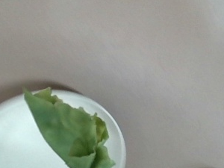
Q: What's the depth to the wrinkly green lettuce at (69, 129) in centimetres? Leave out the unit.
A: 14.6
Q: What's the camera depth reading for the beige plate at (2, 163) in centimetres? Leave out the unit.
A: 33.1
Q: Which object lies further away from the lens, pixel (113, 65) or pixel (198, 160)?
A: pixel (198, 160)
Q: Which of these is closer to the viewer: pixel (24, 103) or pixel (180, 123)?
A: pixel (24, 103)
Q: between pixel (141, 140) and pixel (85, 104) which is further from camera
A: pixel (141, 140)
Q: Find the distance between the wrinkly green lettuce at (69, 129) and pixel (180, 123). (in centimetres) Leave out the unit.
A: 31.3
